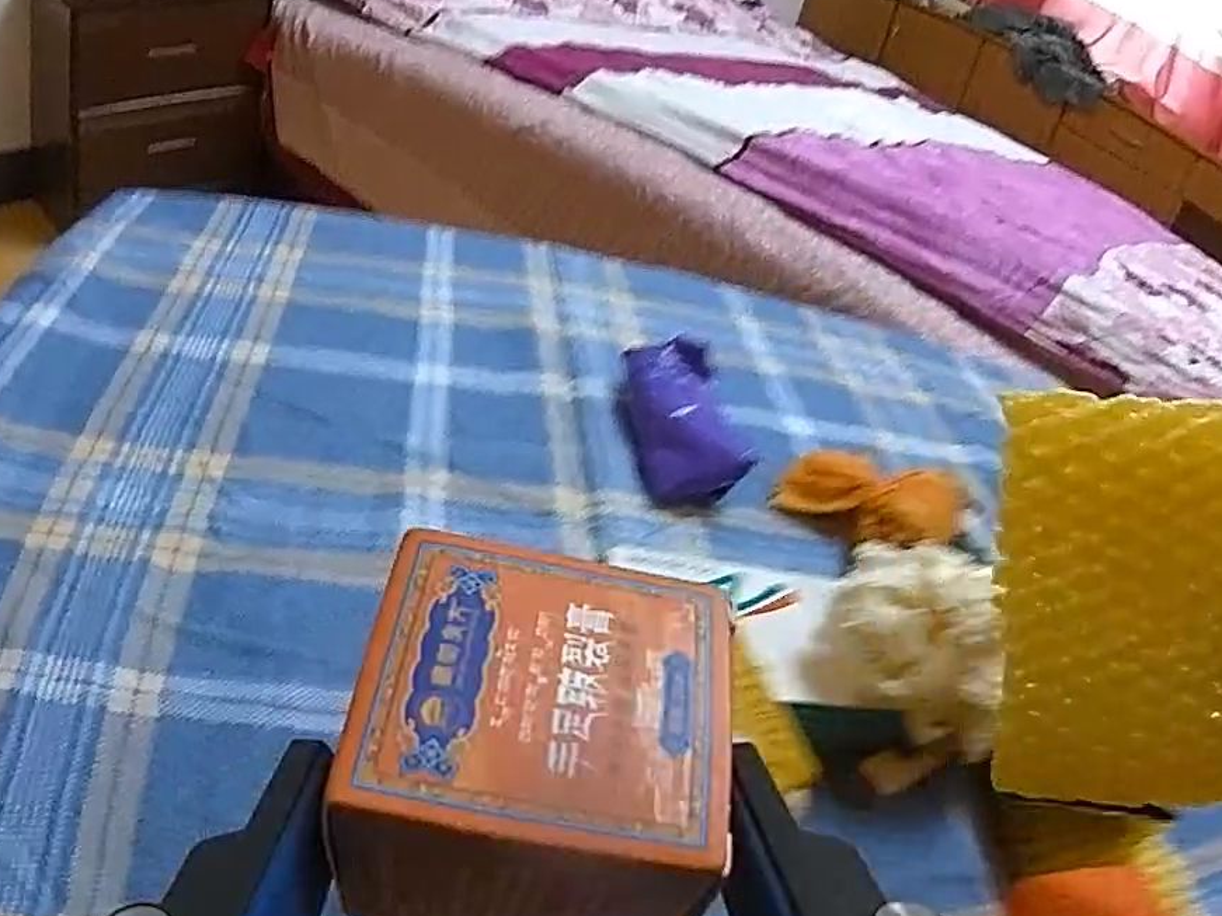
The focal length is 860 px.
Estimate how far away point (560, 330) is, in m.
0.357
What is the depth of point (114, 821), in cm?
16.0
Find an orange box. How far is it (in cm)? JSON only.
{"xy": [529, 773], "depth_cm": 9.5}
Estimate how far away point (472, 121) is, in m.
1.116
